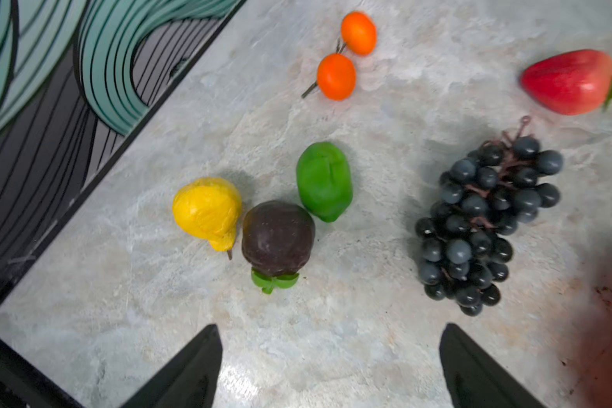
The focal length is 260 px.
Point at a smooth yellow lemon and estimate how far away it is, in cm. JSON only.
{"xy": [207, 206], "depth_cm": 20.7}
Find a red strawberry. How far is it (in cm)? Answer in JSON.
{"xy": [573, 81], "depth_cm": 25.2}
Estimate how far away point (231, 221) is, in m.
0.23
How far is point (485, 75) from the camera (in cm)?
30.1
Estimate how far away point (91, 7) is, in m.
0.24
